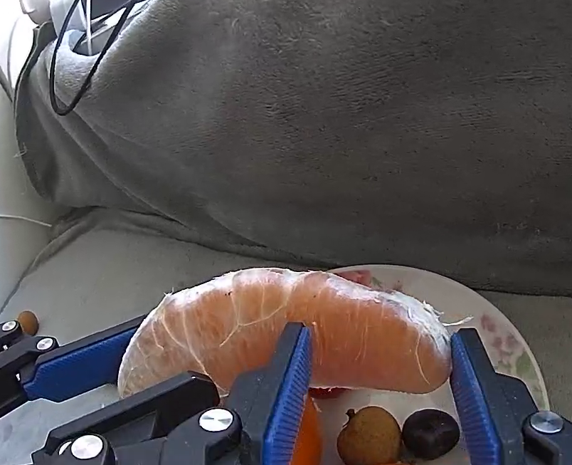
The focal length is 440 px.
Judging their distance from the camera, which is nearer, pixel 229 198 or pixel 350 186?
pixel 350 186

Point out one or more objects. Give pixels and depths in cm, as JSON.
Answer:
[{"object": "small brown fruit", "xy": [370, 440], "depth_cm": 16.3}]

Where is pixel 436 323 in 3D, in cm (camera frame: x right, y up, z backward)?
(4.3, -2.7, -11.9)

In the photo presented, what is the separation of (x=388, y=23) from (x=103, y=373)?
0.519 feet

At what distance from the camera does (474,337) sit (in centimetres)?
10.7

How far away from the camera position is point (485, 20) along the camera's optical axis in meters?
0.119

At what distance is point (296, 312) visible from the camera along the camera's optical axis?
0.126 m

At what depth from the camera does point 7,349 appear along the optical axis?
0.139 meters

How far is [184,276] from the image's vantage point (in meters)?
0.340

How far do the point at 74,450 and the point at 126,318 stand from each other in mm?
281

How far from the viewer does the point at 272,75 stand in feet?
0.574

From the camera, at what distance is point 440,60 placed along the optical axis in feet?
0.455

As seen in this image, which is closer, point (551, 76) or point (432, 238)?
point (551, 76)

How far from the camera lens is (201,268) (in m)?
0.338

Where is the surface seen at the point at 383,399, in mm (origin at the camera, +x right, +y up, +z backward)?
(44, -80, -195)

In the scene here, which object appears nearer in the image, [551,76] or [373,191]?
[551,76]

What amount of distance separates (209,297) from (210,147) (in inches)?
4.57

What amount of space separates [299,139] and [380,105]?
0.143ft
